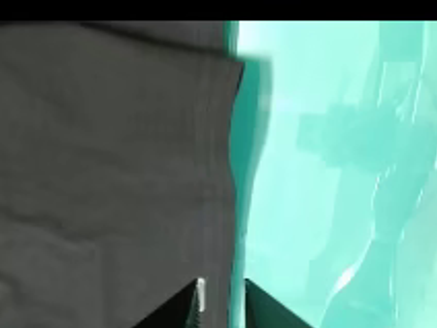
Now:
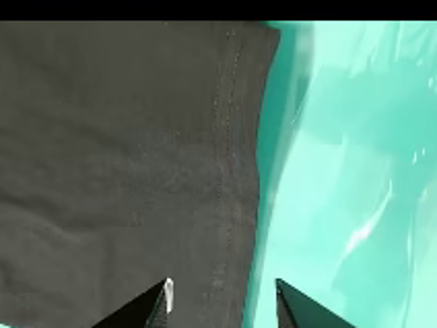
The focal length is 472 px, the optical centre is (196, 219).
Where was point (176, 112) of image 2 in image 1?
[162, 129]
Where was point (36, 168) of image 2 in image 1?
[42, 188]
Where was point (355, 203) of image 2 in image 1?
[318, 198]
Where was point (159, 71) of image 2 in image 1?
[147, 95]
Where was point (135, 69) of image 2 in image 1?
[126, 95]
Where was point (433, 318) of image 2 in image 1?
[396, 300]
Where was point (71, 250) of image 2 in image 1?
[73, 262]
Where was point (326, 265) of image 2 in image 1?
[299, 257]
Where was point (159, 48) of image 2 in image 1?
[146, 76]
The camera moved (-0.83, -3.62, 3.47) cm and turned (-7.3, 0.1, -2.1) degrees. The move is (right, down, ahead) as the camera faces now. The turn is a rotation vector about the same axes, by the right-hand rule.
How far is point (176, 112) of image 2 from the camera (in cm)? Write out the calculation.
Same point in image 1: (162, 129)
Lens distortion: small
Corrected for the turn = (162, 129) rotated by (7.3, -0.1, 2.1) degrees = (165, 64)
Parallax in y = 64 - 112 = -48 px
Pixels from centre = 64 - 219 = -155 px
Depth = (focal length * move down - pixels from centre * move ahead) / parallax = (472 * (-3.62) - (-155) * 3.47) / (-48) = (-1708.64 - (-537.85)) / (-48) = -1170.79 / (-48) = 24.4 cm
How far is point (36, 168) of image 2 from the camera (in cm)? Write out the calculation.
Same point in image 1: (42, 188)
Lens distortion: small
Corrected for the turn = (42, 188) rotated by (7.3, -0.1, 2.1) degrees = (41, 121)
Parallax in y = 121 - 168 = -47 px
Pixels from centre = 121 - 219 = -98 px
Depth = (focal length * move down - pixels from centre * move ahead) / parallax = (472 * (-3.62) - (-98) * 3.47) / (-47) = (-1708.64 - (-340.06)) / (-47) = -1368.58 / (-47) = 29.1 cm
